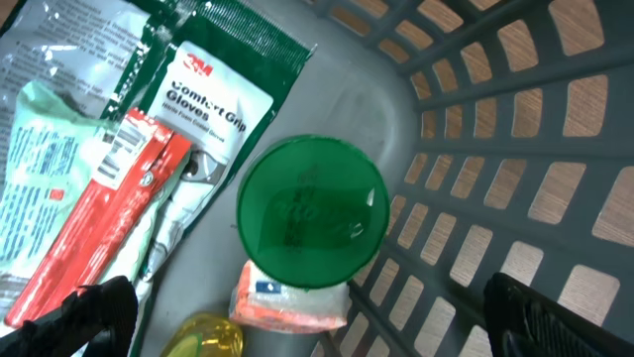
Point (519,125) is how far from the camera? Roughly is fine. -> About 141 millimeters.
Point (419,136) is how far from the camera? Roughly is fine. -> About 212 millimeters.
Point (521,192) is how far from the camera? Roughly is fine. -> About 131 millimeters.
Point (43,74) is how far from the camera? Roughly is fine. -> About 163 millimeters.
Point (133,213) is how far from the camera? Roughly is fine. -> About 163 millimeters.
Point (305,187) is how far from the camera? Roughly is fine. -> About 129 millimeters.
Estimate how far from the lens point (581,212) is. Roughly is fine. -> 107 millimeters from the camera.
